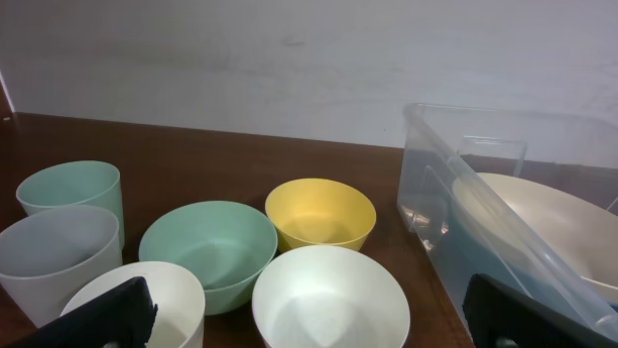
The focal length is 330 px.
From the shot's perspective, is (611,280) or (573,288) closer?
(573,288)

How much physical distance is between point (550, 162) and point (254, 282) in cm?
44.3

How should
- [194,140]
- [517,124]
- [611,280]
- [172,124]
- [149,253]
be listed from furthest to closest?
[172,124]
[194,140]
[517,124]
[611,280]
[149,253]

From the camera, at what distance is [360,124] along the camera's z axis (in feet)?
2.004

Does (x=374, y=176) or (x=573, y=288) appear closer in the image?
(x=573, y=288)

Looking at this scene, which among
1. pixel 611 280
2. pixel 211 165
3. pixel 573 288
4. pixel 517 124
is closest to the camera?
pixel 573 288

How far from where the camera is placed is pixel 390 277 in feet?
0.870

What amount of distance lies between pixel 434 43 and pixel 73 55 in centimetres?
61.5

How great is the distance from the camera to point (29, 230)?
242mm

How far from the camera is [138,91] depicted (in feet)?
1.943

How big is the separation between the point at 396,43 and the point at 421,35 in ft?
0.138

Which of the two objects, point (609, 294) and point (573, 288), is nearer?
point (573, 288)

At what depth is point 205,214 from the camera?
1.115 ft

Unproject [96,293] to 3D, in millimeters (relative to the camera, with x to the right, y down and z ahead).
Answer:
(-128, 71, 195)

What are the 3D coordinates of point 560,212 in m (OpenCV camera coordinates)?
(0.303, 0.046, 0.387)

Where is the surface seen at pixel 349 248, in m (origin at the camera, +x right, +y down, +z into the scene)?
(0.039, 0.072, 0.317)

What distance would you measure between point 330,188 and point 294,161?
0.510 ft

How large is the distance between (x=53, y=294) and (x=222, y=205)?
15.9 cm

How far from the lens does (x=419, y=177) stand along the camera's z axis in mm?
368

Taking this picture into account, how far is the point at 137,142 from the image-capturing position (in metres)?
0.553

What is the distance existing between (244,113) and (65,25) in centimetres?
32.0

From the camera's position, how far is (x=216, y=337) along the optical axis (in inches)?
10.44

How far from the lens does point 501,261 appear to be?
22.6 centimetres
